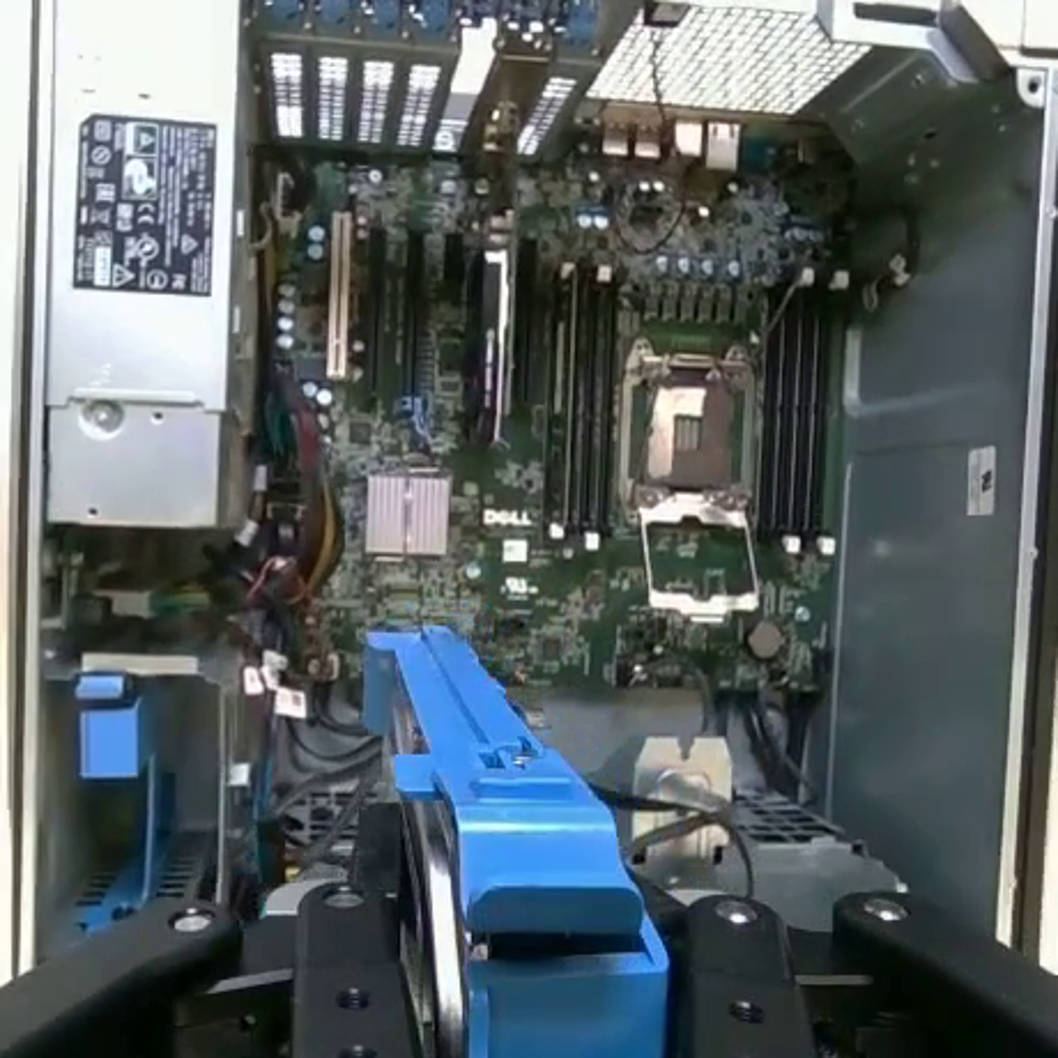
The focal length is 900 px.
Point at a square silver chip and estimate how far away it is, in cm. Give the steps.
Position in the image: (408, 504)
Edge pixels: (366, 514), (449, 514)
Size in the image = 449 - 366 = 83 px
Physical size: about 4.4 cm
Distance from the camera = focal length * physical size / size in the image = 900 * 4.4 / 83 = 47.7 cm
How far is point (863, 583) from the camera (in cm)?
48.9
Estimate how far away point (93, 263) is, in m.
0.330
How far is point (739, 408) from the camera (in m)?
0.503
